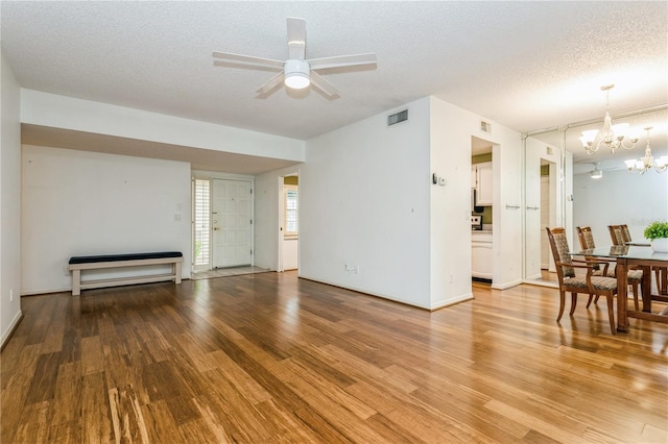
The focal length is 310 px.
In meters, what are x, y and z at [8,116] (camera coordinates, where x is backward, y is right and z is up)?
(-3.20, -3.32, 1.08)

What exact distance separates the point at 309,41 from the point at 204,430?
9.51 feet

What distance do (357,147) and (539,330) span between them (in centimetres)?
344

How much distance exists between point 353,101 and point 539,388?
3577 millimetres

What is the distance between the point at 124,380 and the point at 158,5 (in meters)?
2.73

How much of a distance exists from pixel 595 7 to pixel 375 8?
1.59 m

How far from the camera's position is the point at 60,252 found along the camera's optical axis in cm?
514

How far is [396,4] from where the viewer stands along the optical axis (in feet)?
7.41

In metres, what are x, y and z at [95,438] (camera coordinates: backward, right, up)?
(-1.65, -1.26, -1.14)

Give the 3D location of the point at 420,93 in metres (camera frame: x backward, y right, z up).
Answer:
(-3.87, 1.06, 1.59)

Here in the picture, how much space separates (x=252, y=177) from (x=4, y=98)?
5055 millimetres

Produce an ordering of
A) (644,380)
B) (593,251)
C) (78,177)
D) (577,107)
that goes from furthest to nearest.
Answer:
(78,177)
(577,107)
(593,251)
(644,380)

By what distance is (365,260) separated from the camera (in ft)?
16.1

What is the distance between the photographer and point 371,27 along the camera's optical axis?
252 centimetres

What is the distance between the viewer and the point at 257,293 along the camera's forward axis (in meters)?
4.97

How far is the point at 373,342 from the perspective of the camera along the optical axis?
296cm

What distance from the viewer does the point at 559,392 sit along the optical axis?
2.07 meters

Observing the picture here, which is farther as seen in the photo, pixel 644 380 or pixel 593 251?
pixel 593 251

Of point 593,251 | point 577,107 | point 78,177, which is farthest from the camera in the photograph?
point 78,177

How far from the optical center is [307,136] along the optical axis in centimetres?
590

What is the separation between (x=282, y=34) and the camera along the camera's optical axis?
2623mm

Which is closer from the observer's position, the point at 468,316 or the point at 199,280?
the point at 468,316

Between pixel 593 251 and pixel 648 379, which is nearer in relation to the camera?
pixel 648 379
